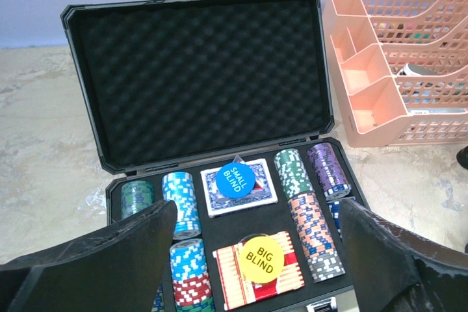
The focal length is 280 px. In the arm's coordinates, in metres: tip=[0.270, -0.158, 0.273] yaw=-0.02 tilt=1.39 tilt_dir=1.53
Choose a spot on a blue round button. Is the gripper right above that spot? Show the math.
Blue round button: at (235, 177)
Going straight down, the gripper lands at: (247, 270)
Error right in the image: about -0.020 m
Error up in the image: about 0.112 m
Image right, in the arm's axes = (cos(yaw), sin(yaw)) = (cos(-0.02), sin(-0.02)) = (1.000, -0.020)
Image up, in the arm's axes = (-sin(yaw), cos(yaw)) = (0.020, 1.000)
Move = error right * image right + error up * image up = -0.020 * (1.000, -0.020) + 0.112 * (0.020, 1.000) = (-0.018, 0.112) m
Goal = tip + move = (0.270, -0.158) + (-0.018, 0.112) = (0.252, -0.046) m
Length of the move = sqrt((-0.018)^2 + 0.112^2) = 0.113 m
Lined up (within 0.02 m)? 0.113 >= 0.02, so no
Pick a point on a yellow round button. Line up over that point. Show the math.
Yellow round button: at (262, 255)
Going straight down, the gripper lands at: (247, 270)
Error right in the image: about 0.015 m
Error up in the image: about 0.016 m
Image right, in the arm's axes = (cos(yaw), sin(yaw)) = (cos(-0.02), sin(-0.02)) = (1.000, -0.020)
Image up, in the arm's axes = (-sin(yaw), cos(yaw)) = (0.020, 1.000)
Move = error right * image right + error up * image up = 0.015 * (1.000, -0.020) + 0.016 * (0.020, 1.000) = (0.015, 0.016) m
Goal = tip + move = (0.270, -0.158) + (0.015, 0.016) = (0.285, -0.142) m
Length of the move = sqrt(0.015^2 + 0.016^2) = 0.022 m
Lined up already (within 0.02 m)? 0.022 >= 0.02, so no
